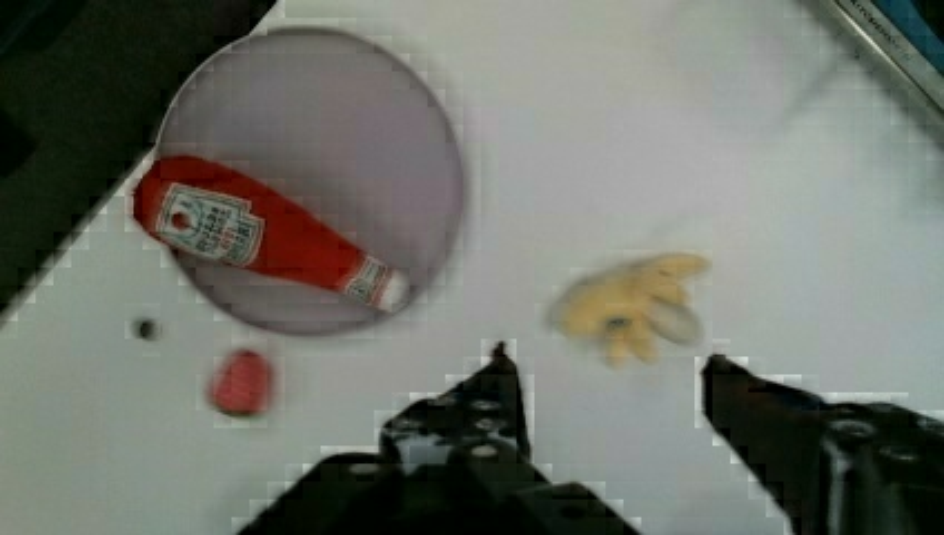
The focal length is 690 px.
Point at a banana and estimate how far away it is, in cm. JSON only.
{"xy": [631, 306], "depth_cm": 56.9}
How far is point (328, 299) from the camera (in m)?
0.56
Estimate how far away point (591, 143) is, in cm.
57.7
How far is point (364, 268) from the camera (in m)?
0.54
